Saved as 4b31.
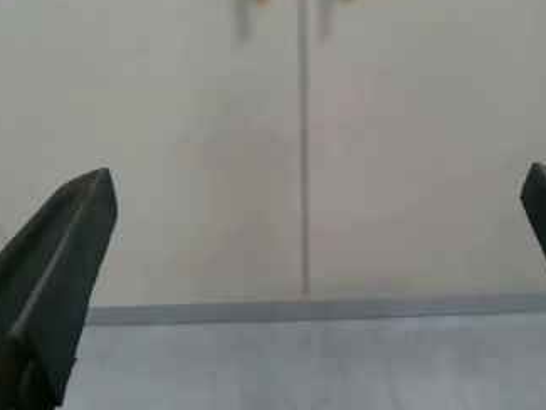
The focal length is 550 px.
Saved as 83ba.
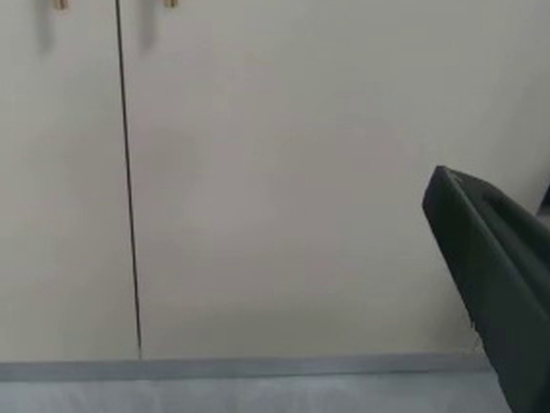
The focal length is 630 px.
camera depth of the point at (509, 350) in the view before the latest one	85.4 cm
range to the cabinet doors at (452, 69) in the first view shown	58.3 cm
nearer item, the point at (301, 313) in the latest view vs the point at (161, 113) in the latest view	The point at (161, 113) in the latest view
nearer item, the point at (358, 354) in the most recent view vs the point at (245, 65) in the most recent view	The point at (245, 65) in the most recent view
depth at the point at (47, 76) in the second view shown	49.7 cm
